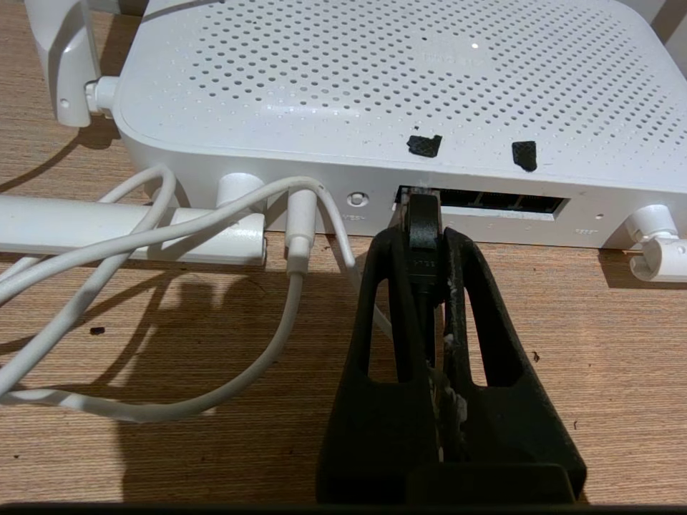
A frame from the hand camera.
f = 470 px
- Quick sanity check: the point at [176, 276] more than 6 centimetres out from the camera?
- yep
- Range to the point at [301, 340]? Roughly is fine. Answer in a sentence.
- The point at [301, 340] lies at roughly 14 centimetres from the camera.
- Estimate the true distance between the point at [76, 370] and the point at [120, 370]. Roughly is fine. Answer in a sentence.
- The Euclidean distance from the point at [76, 370] to the point at [120, 370] measures 1 centimetre.
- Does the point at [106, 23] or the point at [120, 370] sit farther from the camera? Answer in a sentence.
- Of the point at [106, 23] and the point at [120, 370], the camera is farther from the point at [106, 23].
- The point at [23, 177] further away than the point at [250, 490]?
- yep
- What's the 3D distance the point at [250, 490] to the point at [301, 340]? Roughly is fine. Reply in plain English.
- Straight-line distance, the point at [250, 490] to the point at [301, 340]: 4 centimetres.
